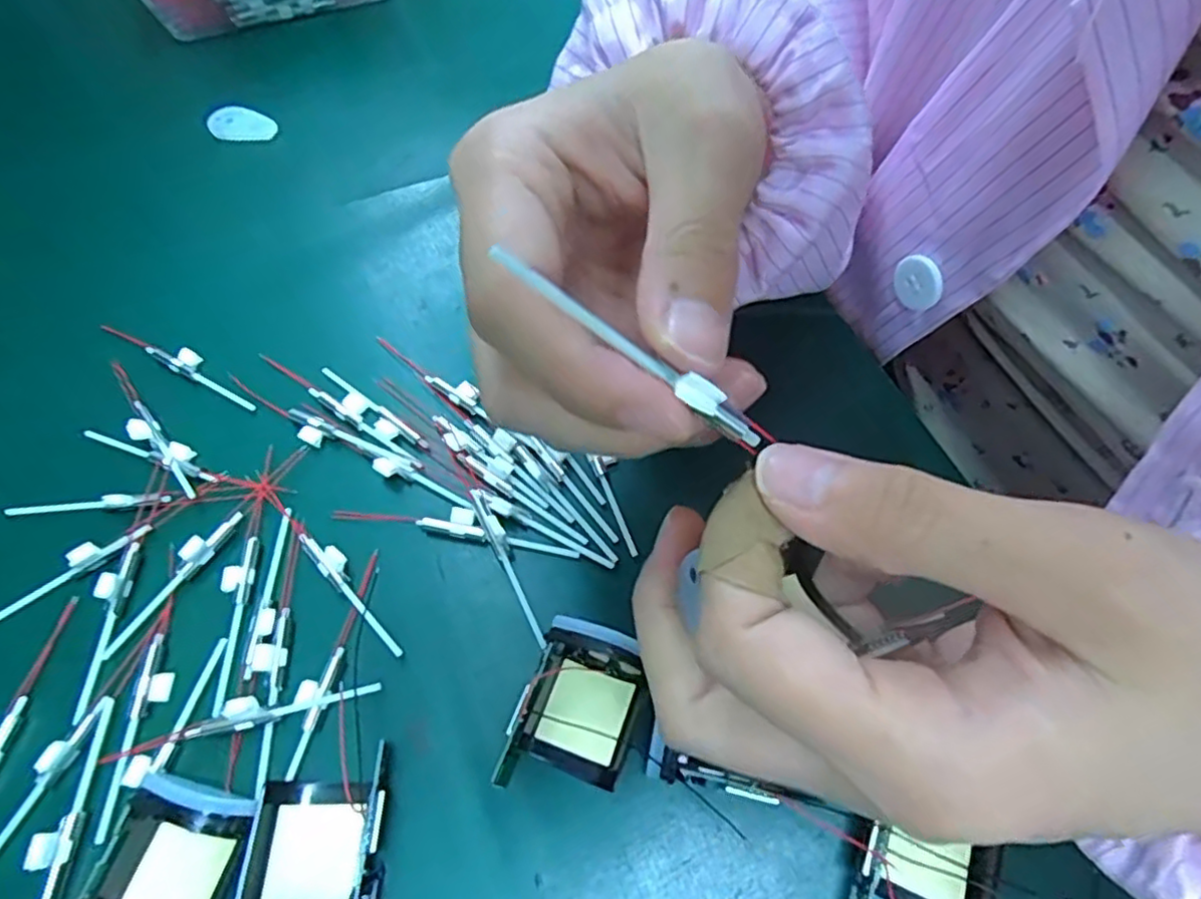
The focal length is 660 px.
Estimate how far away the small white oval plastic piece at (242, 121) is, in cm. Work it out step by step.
Endpoints: (205, 124), (278, 125)
Actual span ≈ 3.9 cm
Span in pixels = √((278 - 205)² + (125 - 124)²) = 73 px
Distance from the camera = focal length · actual span / span in pixels = 660 · 3.9 / 73 = 35.3 cm
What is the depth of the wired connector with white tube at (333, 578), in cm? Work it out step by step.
Endpoints: (269, 498), (402, 657)
Actual span ≈ 7.2 cm
Span in pixels = √((402 - 269)² + (657 - 498)²) = 207 px
Distance from the camera = focal length · actual span / span in pixels = 660 · 7.2 / 207 = 23.0 cm
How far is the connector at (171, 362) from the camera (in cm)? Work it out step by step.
Endpoints: (100, 325), (255, 405)
Actual span ≈ 7.3 cm
Span in pixels = √((255 - 100)² + (405 - 325)²) = 174 px
Distance from the camera = focal length · actual span / span in pixels = 660 · 7.3 / 174 = 27.7 cm
